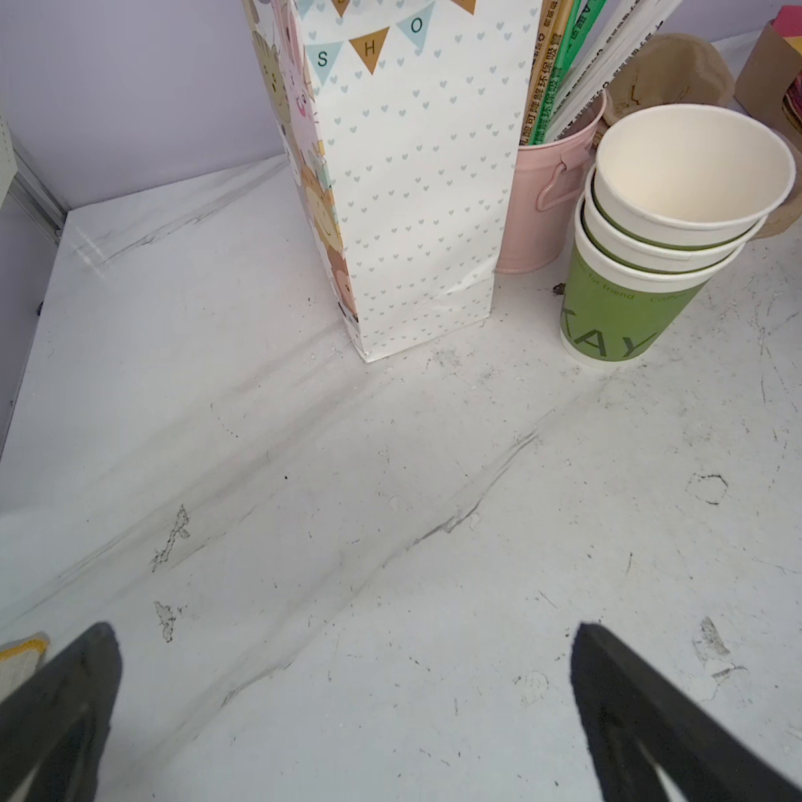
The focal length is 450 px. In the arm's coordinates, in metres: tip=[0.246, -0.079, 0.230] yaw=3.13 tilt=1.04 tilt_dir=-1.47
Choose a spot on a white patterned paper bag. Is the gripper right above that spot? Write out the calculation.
White patterned paper bag: pixel (395, 81)
Spot straight below the gripper: (411, 686)
Gap right in the image ≈ 0.024 m, after correcting for the viewing angle (in raw pixels, the point is left of the landing spot)
Gap up in the image ≈ 0.223 m
Image right, in the arm's axes = (cos(yaw), sin(yaw)) = (cos(3.13), sin(3.13)) = (-1.000, 0.012)
Image up, in the arm's axes = (-sin(yaw), cos(yaw)) = (-0.012, -1.000)
Move = gap right × image right + gap up × image up = 0.024 × (-1.000, 0.012) + 0.223 × (-0.012, -1.000) = (-0.027, -0.223) m
Target = tip + move = (0.246, -0.079) + (-0.027, -0.223) = (0.219, -0.302) m
Distance to move = √((-0.027)² + (-0.223)²) = 0.225 m
Lined up (within 0.02 m)? 0.225 ≥ 0.02, so no
